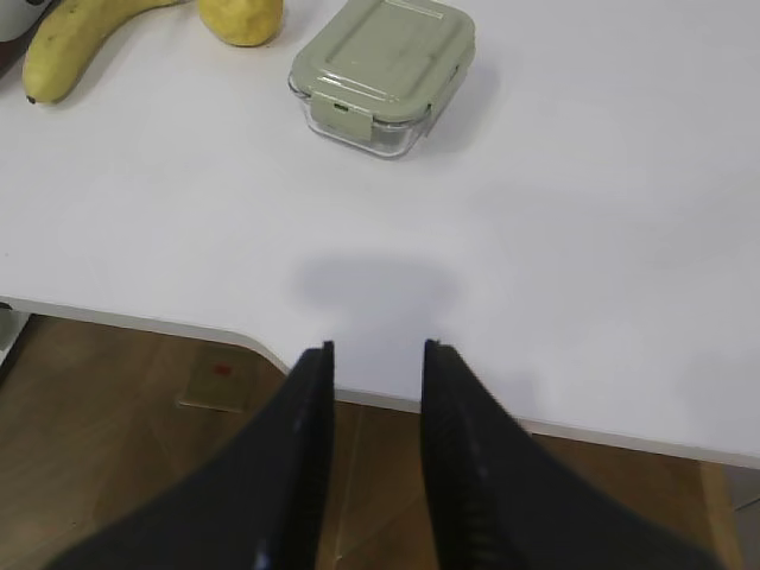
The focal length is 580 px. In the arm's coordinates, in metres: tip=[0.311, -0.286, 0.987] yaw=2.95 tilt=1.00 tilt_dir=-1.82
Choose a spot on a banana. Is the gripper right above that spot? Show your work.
Banana: pixel (69, 36)
Going straight down, the gripper lands at: (339, 534)
Offset right in the image ≈ -0.211 m
Offset up in the image ≈ 0.345 m
Image right, in the arm's axes = (cos(yaw), sin(yaw)) = (cos(2.95), sin(2.95)) = (-0.982, 0.190)
Image up, in the arm's axes = (-sin(yaw), cos(yaw)) = (-0.190, -0.982)
Move = offset right × image right + offset up × image up = -0.211 × (-0.982, 0.190) + 0.345 × (-0.190, -0.982) = (0.142, -0.379) m
New position = tip + move = (0.311, -0.286) + (0.142, -0.379) = (0.453, -0.665) m
Distance to move = √(0.142² + (-0.379)²) = 0.405 m
Lined up (within 0.02 m)? 0.405 ≥ 0.02, so no
